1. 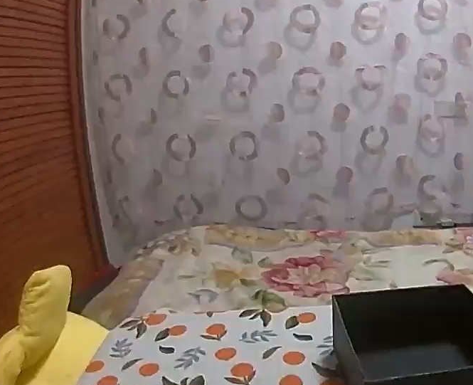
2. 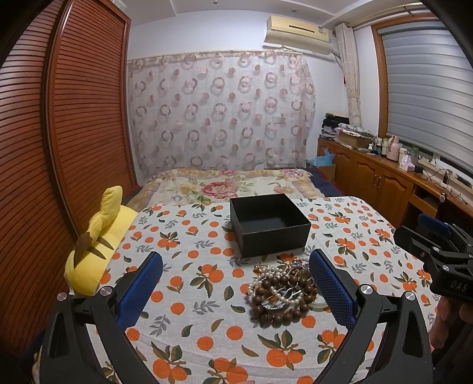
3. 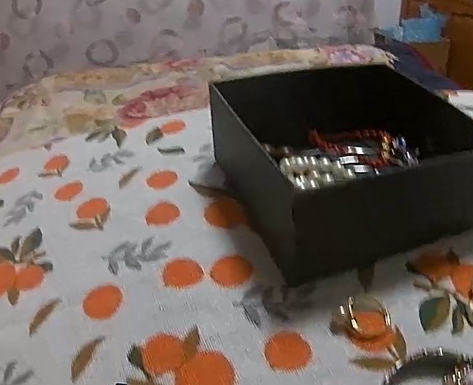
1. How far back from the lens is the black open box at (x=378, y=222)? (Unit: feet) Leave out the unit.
0.6
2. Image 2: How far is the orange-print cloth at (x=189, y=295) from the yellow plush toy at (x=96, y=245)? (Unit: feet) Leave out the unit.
1.3
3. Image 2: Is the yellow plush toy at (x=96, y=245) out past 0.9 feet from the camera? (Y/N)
Y
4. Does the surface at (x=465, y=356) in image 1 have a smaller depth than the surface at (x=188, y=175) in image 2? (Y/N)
Y
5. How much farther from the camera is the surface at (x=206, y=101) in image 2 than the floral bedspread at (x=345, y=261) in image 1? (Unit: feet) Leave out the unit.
1.9
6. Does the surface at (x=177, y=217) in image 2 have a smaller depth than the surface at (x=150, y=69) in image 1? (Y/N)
Y
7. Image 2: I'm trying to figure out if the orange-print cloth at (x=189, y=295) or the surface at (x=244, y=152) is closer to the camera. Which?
orange-print cloth at (x=189, y=295)
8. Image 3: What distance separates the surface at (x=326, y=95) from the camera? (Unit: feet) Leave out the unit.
0.9
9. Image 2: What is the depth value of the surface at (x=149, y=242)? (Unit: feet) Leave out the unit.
1.1
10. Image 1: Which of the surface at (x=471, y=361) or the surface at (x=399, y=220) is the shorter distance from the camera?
surface at (x=471, y=361)
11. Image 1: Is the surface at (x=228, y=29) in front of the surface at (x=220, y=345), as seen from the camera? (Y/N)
N
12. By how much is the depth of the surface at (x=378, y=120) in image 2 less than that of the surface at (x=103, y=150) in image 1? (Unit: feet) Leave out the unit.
2.9
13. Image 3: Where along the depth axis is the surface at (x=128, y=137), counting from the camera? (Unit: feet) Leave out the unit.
1.1
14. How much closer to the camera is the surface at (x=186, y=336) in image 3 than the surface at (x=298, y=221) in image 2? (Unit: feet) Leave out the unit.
0.6
